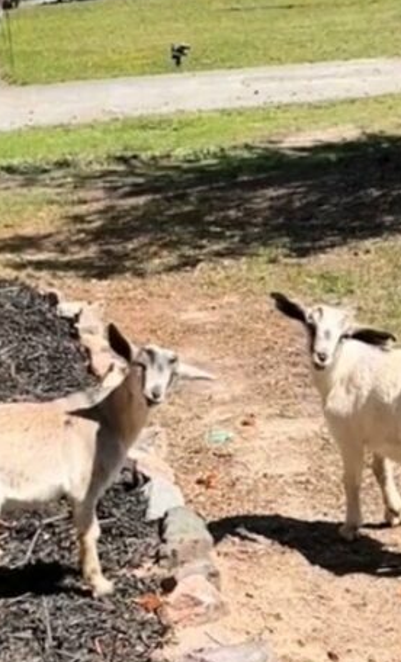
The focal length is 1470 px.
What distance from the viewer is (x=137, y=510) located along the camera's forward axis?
17.8ft

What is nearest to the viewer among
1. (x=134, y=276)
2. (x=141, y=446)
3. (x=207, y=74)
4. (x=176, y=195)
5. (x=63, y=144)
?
(x=141, y=446)

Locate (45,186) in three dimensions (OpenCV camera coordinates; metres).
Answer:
(-1.35, -1.26, 12.91)

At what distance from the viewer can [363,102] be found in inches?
648

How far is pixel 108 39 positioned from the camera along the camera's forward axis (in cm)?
2573

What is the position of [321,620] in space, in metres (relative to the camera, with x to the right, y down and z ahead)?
(0.42, 1.01, 5.10)

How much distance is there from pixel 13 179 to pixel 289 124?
11.0ft

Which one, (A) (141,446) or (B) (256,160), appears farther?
(B) (256,160)

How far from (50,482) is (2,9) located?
27138 mm

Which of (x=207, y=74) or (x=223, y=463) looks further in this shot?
(x=207, y=74)

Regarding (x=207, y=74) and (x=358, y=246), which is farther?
(x=207, y=74)

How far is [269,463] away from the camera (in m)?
6.57

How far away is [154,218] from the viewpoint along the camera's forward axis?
11317mm

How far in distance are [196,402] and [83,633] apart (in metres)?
3.07

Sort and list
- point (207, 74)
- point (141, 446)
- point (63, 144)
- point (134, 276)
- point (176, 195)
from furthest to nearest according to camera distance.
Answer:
point (207, 74), point (63, 144), point (176, 195), point (134, 276), point (141, 446)

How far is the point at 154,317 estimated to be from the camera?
8.84 meters

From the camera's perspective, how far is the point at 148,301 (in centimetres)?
916

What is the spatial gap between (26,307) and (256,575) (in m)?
3.21

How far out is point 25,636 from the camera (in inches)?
174

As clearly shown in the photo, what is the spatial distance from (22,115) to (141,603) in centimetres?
1350

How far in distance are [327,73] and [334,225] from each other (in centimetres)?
943

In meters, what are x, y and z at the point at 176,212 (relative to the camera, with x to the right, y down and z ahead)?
(-0.19, -0.91, 11.45)

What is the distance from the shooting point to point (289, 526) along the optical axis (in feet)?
19.3
